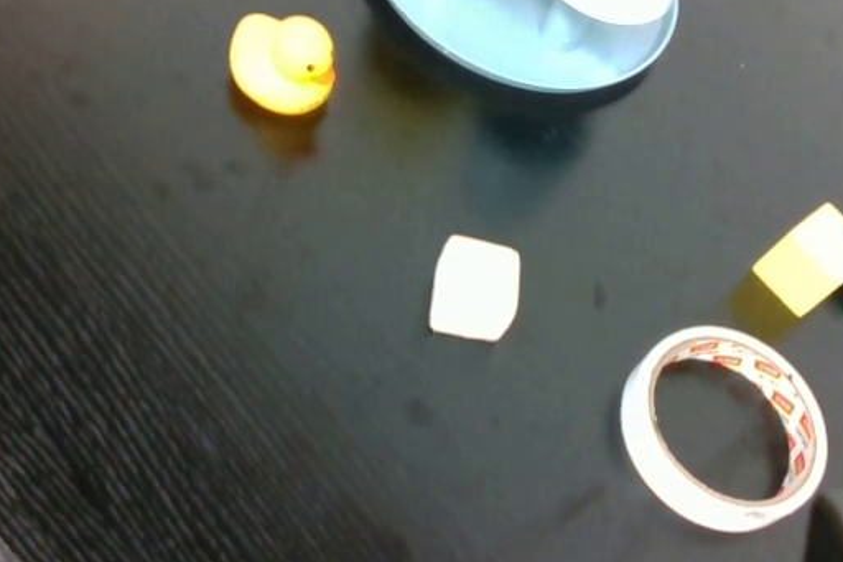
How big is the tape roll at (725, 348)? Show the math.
Real size ≈ 9.3 cm
Edge pixels: (655, 345), (790, 514)
Apparent size = √((790 - 655)² + (514 - 345)²) = 216 px
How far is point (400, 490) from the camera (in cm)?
41.8
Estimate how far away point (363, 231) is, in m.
0.477
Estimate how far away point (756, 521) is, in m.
0.433
